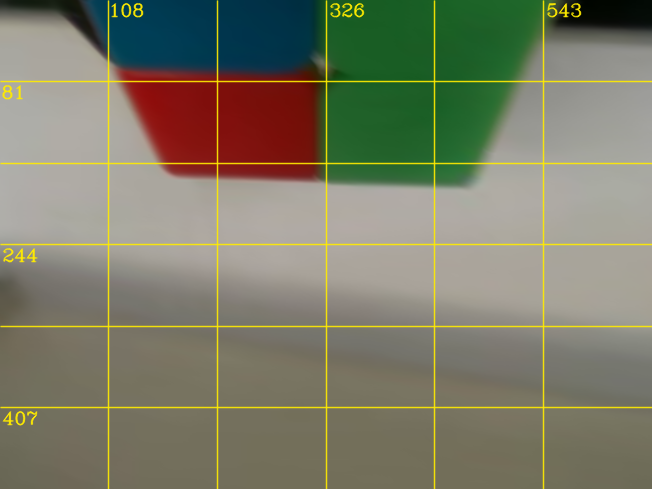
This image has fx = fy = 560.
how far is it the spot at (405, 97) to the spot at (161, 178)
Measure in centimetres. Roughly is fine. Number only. 24
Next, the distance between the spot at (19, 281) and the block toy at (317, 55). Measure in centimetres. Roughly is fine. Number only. 40
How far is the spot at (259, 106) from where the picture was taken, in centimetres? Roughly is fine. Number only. 8
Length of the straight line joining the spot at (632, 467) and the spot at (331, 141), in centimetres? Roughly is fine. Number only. 28
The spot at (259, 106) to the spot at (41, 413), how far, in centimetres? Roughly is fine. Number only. 33
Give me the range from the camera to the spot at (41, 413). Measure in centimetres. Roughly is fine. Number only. 34
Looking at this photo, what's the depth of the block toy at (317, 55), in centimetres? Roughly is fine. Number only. 7
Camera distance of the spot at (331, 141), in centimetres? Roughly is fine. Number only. 8
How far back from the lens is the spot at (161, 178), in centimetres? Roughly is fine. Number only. 29
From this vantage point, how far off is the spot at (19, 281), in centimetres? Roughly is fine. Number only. 40
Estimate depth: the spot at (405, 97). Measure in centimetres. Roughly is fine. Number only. 8
